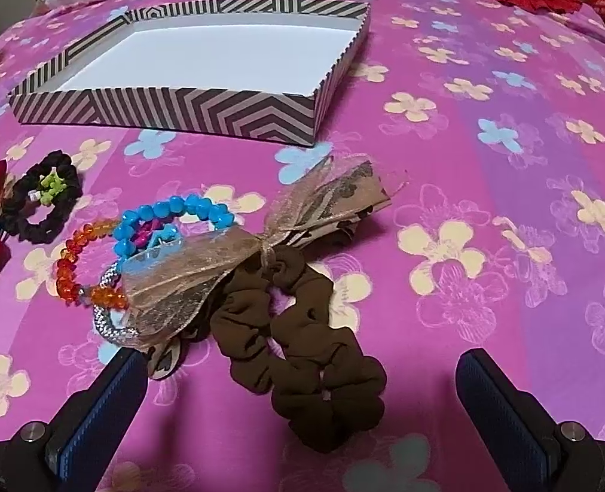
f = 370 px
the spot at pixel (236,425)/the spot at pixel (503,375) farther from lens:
the spot at pixel (236,425)
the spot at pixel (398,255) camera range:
6.8 inches
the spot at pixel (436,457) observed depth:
4.5 inches
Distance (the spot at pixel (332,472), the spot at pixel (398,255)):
4.0 inches
